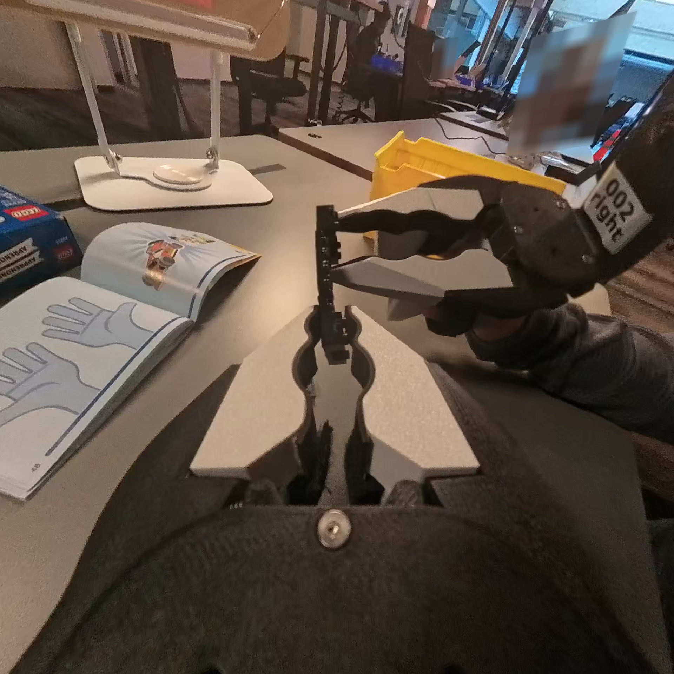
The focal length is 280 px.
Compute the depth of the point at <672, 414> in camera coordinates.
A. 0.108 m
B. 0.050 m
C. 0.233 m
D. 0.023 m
C
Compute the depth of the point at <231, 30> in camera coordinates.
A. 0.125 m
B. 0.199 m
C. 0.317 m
C
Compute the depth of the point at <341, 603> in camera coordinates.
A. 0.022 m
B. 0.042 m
B
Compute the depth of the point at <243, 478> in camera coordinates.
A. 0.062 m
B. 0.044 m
A
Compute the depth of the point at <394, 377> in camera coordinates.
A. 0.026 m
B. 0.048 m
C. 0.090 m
C
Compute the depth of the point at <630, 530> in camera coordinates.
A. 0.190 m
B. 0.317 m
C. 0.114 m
A
